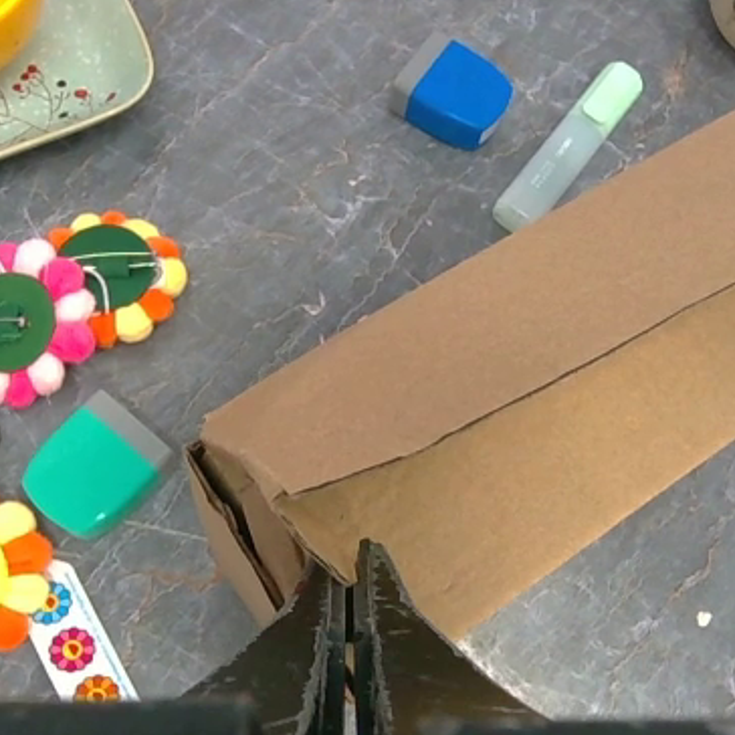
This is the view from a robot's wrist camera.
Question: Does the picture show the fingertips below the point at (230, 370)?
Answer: yes

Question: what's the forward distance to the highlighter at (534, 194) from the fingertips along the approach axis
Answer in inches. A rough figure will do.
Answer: 10 inches

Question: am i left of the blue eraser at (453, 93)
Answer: yes

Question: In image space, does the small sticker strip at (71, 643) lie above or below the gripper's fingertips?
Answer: below

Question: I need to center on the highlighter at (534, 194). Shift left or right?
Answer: right

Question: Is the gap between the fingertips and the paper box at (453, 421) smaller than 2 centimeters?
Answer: no

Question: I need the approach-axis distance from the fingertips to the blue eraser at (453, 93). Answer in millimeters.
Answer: 306 millimeters

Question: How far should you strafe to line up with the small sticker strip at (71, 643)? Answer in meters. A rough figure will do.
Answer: 0.11 meters left

